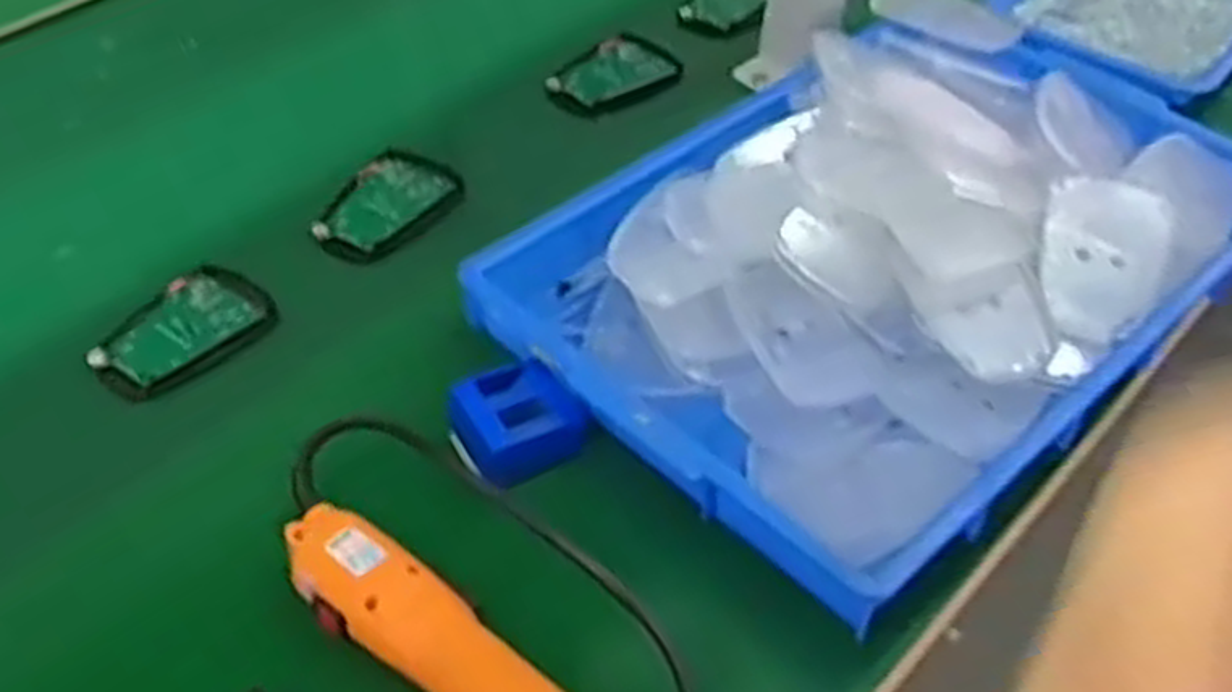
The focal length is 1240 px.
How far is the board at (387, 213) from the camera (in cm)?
76.6
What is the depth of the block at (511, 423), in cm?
62.2
